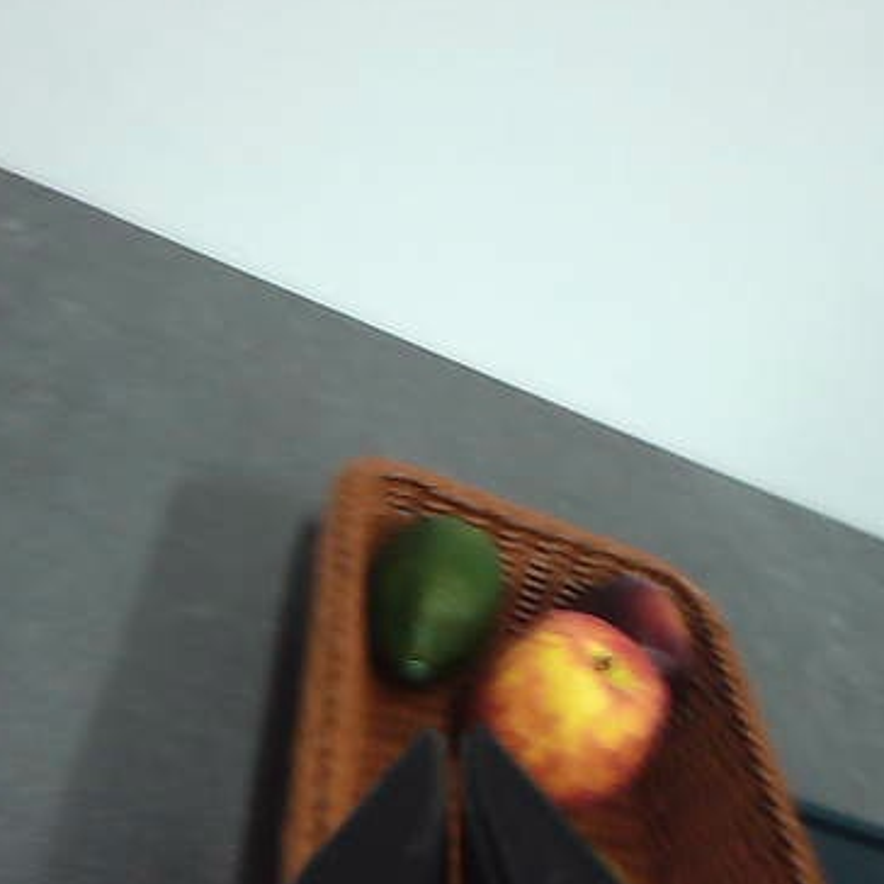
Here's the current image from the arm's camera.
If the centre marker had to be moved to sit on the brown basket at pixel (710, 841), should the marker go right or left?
Right.

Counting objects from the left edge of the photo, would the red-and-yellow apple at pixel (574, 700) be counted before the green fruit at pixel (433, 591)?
No.

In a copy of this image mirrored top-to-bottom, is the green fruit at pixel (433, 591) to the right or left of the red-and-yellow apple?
Left.

